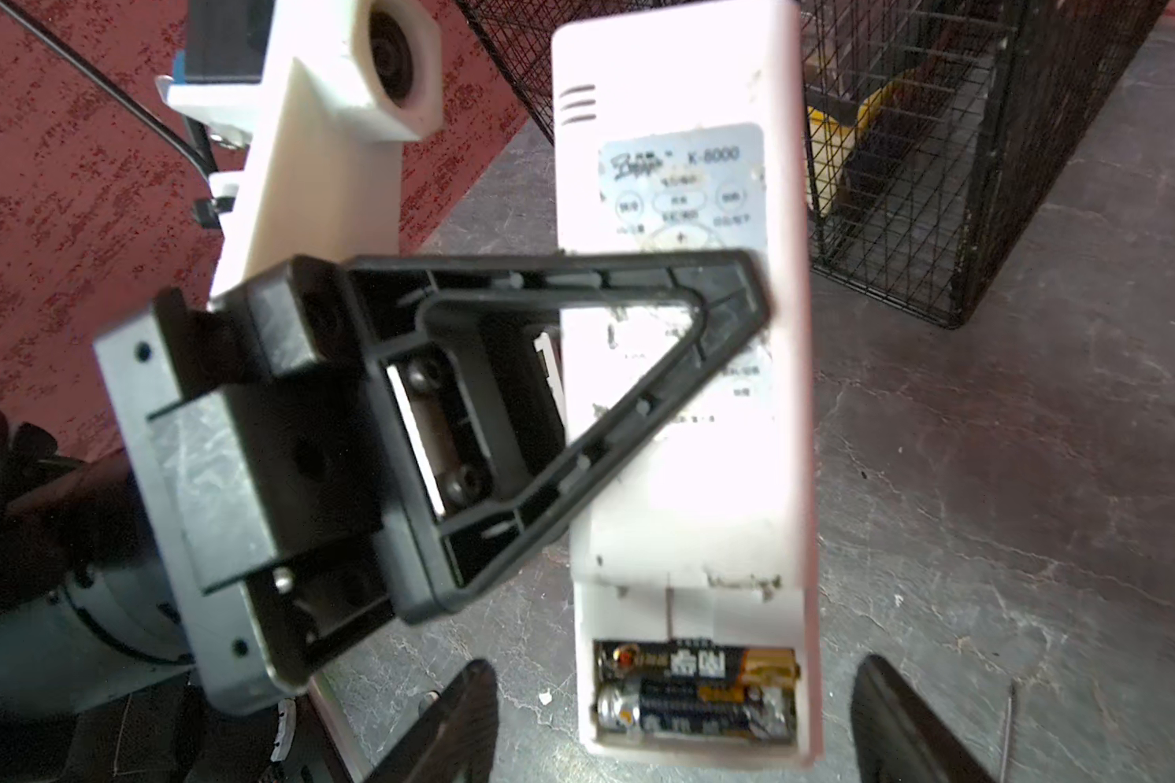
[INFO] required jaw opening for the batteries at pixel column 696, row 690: 2cm
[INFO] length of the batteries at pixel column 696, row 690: 4cm
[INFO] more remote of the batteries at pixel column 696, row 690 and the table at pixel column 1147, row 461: The table
